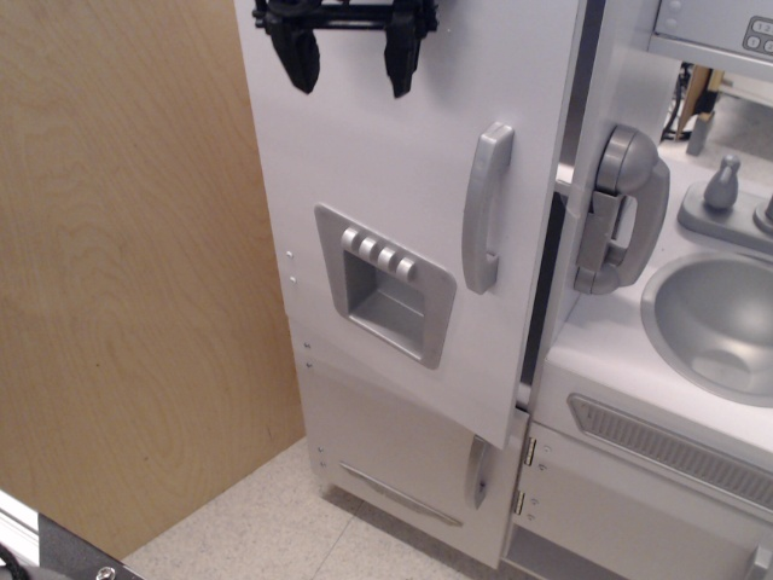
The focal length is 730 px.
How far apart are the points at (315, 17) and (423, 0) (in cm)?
5.9
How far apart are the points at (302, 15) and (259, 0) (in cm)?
2.5
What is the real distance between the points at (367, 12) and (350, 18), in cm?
0.9
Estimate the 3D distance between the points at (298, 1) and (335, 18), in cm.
2.4
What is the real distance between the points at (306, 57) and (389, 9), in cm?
5.8
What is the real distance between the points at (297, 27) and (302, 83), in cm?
3.7
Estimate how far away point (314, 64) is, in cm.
43.2
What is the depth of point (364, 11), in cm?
38.7
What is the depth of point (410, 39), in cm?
38.0
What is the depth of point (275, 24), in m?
0.389
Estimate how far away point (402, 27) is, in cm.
37.4
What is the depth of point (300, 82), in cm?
42.1
